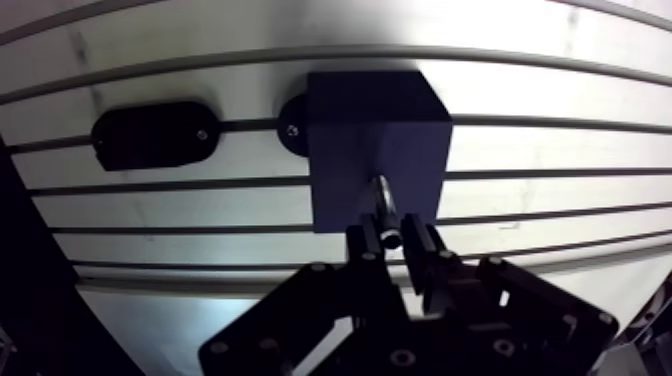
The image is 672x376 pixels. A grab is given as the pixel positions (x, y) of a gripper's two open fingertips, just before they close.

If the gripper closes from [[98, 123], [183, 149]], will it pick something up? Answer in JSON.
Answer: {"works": false, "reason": "too_narrow"}

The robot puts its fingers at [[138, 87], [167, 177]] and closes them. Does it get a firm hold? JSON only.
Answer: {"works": true}

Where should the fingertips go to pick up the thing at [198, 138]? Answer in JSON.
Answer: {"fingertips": [[139, 82], [163, 181]]}

